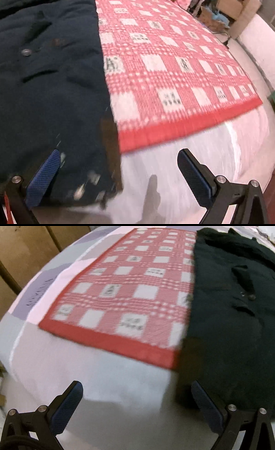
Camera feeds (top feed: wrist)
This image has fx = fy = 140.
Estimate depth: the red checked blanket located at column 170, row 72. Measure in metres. 0.253 m.
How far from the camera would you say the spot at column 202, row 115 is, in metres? 0.230 m.
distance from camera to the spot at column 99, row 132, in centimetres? 13.4 cm.
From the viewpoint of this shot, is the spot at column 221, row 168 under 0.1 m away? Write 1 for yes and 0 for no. 0
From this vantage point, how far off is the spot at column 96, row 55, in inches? 7.3 in.
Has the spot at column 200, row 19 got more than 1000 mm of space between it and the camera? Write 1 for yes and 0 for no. 1
